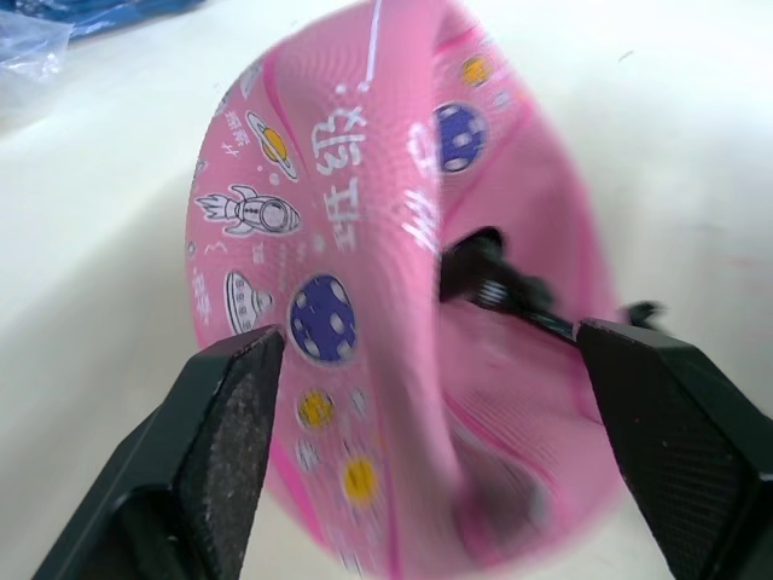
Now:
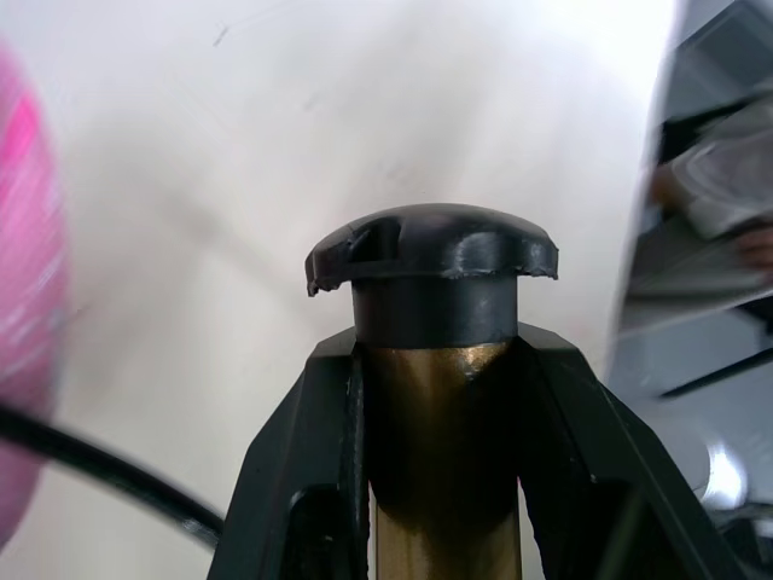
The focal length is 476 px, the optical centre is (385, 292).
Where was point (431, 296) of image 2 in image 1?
moved
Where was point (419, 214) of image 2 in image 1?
moved
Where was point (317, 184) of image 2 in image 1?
[648, 253]
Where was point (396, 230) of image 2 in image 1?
moved
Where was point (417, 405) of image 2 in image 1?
moved
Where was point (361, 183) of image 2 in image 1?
[680, 249]
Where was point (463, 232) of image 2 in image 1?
moved
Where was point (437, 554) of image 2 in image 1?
moved
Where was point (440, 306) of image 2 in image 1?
moved
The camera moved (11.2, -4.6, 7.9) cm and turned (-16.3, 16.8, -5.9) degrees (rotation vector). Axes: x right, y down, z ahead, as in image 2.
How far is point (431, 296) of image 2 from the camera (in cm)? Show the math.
In image 1: it moved, so can't triangulate
Estimated depth ≈ 7.2 cm
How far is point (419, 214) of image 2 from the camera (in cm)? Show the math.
In image 1: it moved, so can't triangulate
Estimated depth ≈ 7.0 cm
